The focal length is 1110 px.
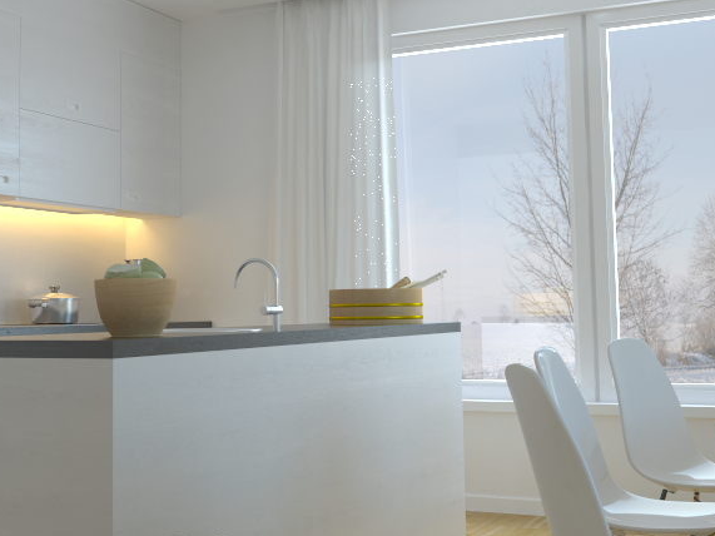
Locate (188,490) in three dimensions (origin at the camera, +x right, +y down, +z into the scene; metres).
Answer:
(-0.40, 0.53, 2.66)

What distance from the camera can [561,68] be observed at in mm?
5591

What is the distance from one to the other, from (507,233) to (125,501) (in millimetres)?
3562

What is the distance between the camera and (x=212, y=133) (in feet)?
20.6

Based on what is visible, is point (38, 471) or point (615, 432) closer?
point (38, 471)

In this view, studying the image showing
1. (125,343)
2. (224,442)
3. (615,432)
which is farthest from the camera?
(615,432)

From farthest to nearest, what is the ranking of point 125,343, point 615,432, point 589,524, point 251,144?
point 251,144 > point 615,432 > point 125,343 > point 589,524

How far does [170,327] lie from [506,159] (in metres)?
1.96

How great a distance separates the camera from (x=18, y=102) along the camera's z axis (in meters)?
5.07

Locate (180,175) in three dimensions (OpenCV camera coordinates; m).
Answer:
(-1.02, -0.53, 6.36)

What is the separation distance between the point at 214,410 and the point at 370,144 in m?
3.23

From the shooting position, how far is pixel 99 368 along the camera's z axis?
7.90 ft

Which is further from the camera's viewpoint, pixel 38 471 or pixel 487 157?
pixel 487 157

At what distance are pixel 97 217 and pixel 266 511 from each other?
3592 millimetres

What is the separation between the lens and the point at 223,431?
2.82m

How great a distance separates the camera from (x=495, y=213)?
5.71 m

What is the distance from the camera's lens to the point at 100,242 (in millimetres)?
6278

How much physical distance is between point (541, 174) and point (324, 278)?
1.25 m

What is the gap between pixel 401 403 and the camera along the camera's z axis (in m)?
3.96

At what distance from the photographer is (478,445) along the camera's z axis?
5.62 meters

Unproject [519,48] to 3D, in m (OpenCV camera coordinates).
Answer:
(0.83, -1.13, 5.68)

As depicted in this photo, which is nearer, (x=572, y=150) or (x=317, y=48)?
(x=572, y=150)

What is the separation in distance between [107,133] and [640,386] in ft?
10.4
